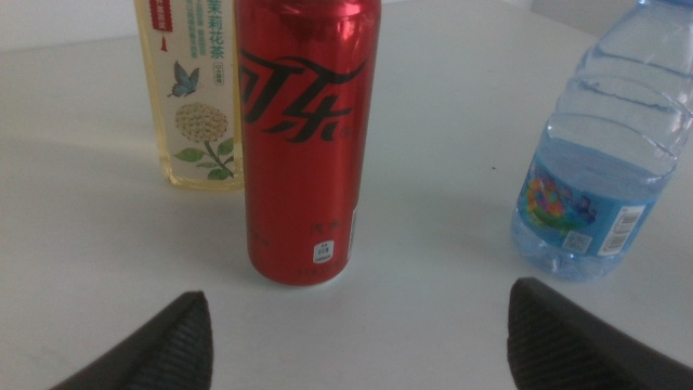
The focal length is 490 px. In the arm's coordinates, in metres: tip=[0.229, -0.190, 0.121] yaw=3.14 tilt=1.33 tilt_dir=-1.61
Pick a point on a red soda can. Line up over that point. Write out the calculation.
Red soda can: pixel (301, 141)
Going straight down, the gripper lands: below the picture
Offset right in the picture ≈ -0.021 m
Offset up in the picture ≈ 0.093 m
Picture right, in the arm's axes = (cos(yaw), sin(yaw)) = (cos(3.14), sin(3.14)) = (-1.000, 0.002)
Picture up, in the arm's axes = (-sin(yaw), cos(yaw)) = (-0.002, -1.000)
Move = offset right · picture right + offset up · picture up = -0.021 · (-1.000, 0.002) + 0.093 · (-0.002, -1.000) = (0.021, -0.093) m
New position = tip + move = (0.229, -0.190) + (0.021, -0.093) = (0.250, -0.283) m
Distance to move = √(0.021² + (-0.093)²) = 0.095 m
Already lined up (within 0.02 m)? 0.095 ≥ 0.02, so no
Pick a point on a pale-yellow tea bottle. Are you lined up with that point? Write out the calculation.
Pale-yellow tea bottle: pixel (194, 92)
Going straight down, the gripper lands: below the picture
Offset right in the picture ≈ -0.082 m
Offset up in the picture ≈ 0.170 m
Picture right, in the arm's axes = (cos(yaw), sin(yaw)) = (cos(3.14), sin(3.14)) = (-1.000, 0.002)
Picture up, in the arm's axes = (-sin(yaw), cos(yaw)) = (-0.002, -1.000)
Move = offset right · picture right + offset up · picture up = -0.082 · (-1.000, 0.002) + 0.170 · (-0.002, -1.000) = (0.082, -0.170) m
New position = tip + move = (0.229, -0.190) + (0.082, -0.170) = (0.311, -0.360) m
Distance to move = √(0.082² + (-0.170)²) = 0.189 m
Lined up (within 0.02 m)? 0.189 ≥ 0.02, so no
